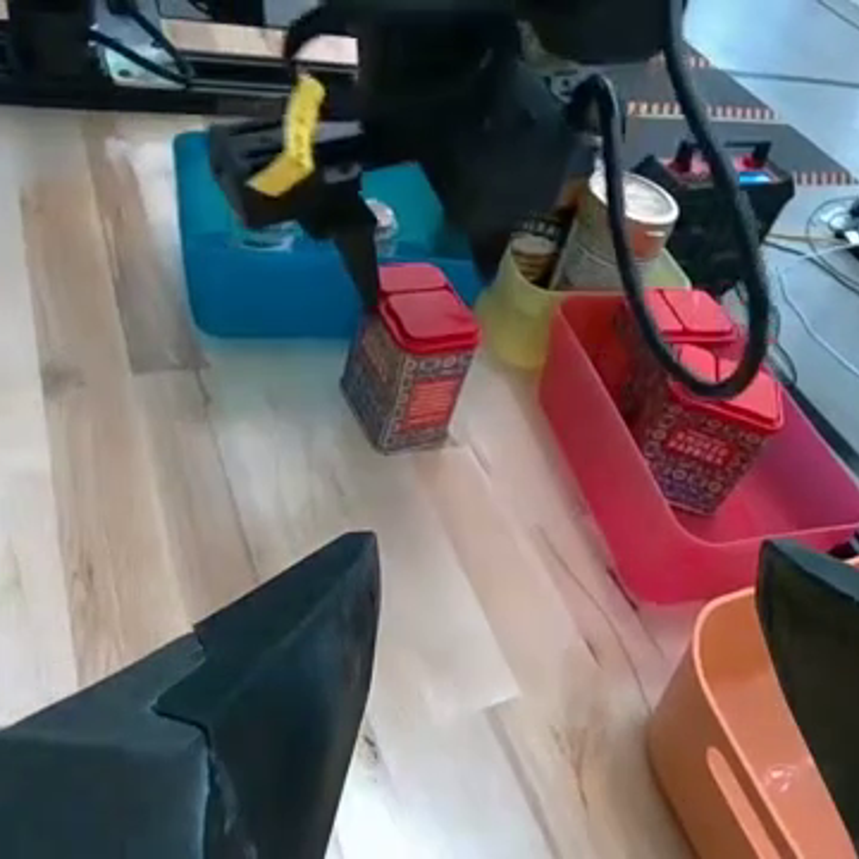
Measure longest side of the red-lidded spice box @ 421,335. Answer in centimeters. about 9.7cm
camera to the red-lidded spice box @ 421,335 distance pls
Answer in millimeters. about 377mm
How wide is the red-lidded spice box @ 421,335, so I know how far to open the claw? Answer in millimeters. about 64mm
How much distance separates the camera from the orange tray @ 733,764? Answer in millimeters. about 279mm
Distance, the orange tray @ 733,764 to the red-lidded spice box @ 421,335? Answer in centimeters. about 22.9cm
